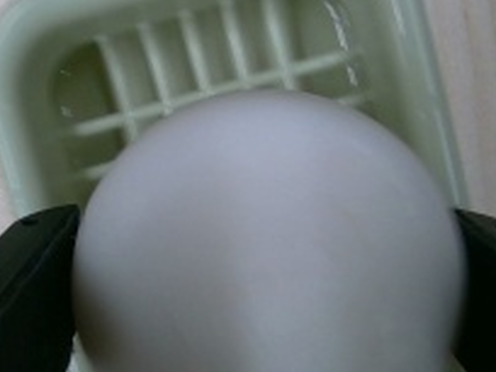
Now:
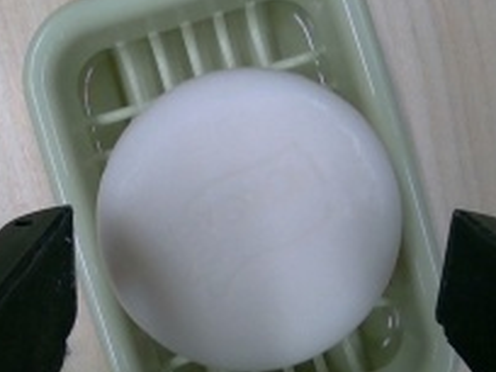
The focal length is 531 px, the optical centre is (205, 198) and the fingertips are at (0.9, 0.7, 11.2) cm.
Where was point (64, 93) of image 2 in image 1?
[31, 99]
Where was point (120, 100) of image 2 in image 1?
[105, 104]
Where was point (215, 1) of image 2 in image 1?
out of view
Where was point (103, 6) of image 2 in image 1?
out of view
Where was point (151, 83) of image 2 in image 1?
[143, 86]
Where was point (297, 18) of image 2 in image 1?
[328, 6]
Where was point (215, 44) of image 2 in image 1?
[222, 39]
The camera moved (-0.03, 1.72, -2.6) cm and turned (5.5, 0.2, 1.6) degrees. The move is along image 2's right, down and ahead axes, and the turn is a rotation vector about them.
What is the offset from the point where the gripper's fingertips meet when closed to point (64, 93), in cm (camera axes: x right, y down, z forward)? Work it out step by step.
Same point in image 1: (31, 99)
Lens distortion: small
Corrected for the turn = (31, 99) rotated by (-5.5, -0.2, -1.6) degrees = (29, 156)
Parallax in y = 156 - 93 = 63 px
Pixels from centre = 156 - 198 = -42 px
Depth = (focal length × move down - pixels from centre × move ahead) / parallax = (531 × 1.72 - (-42) × (-2.6)) / 63 = (913.32 - 109.2) / 63 = 804.12 / 63 = 12.8 cm
Right of the camera = (x - centre x) × depth / focal length = (64 - 205) × 12.8 / 531 = -3.4 cm
Down from the camera = (y - centre y) × depth / focal length = (93 - 198) × 12.8 / 531 = -2.5 cm
From the fingertips = (right, down, depth) - fingertips = (-3.4, -2.5, 12.8) - (0.9, 0.7, 11.2) = (-4.3, -3.2, 1.6) cm
If I closed now, would that point be between the fingertips? no
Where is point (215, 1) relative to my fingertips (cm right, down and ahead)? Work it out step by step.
Same point in image 1: out of view, so can't triangulate
Depth ≈ 12.9 cm
Right of the camera = (x - centre x) × depth / focal length = (215 - 205) × 12.9 / 531 = 0.2 cm
Down from the camera = (y - centre y) × depth / focal length = (1 - 198) × 12.9 / 531 = -4.8 cm
From the fingertips = (right, down, depth) - fingertips = (0.2, -4.8, 12.9) - (0.9, 0.7, 11.2) = (-0.7, -5.5, 1.7) cm
If I closed now, would that point be between the fingertips? no
